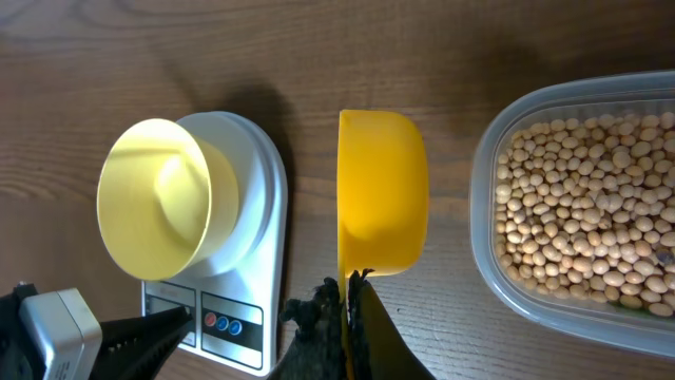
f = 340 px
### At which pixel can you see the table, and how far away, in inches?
x=422, y=53, 10.3 in

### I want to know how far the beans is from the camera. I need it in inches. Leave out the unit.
6.7

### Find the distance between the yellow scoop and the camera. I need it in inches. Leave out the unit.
4.0

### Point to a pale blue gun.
Not in frame.

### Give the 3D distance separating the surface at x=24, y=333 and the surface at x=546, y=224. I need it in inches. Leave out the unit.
10.8

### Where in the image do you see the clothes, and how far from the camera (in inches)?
No clothes in view.

